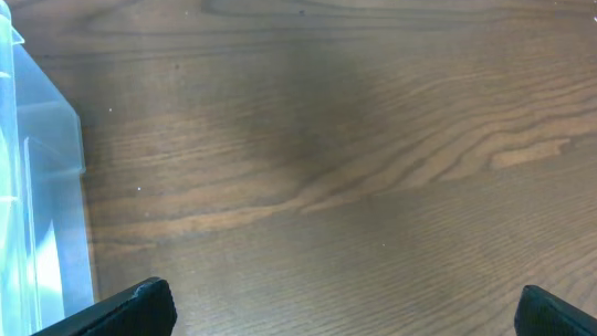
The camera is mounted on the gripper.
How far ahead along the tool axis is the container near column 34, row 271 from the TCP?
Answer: 87 millimeters along the approach axis.
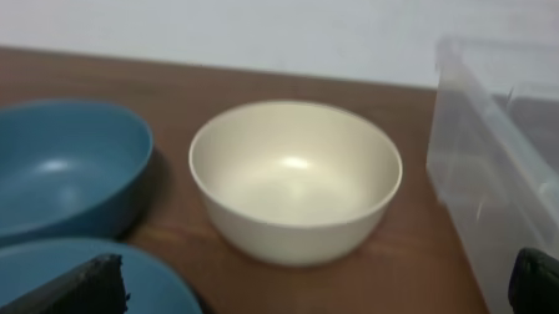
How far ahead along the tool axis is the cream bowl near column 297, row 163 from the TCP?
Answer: 274 millimeters along the approach axis.
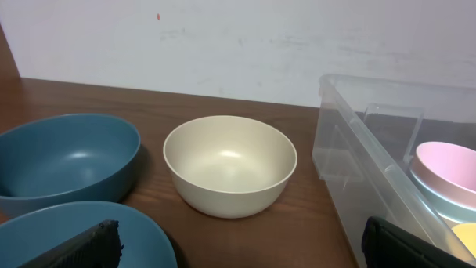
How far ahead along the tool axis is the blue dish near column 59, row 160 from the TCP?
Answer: 238 millimeters along the approach axis.
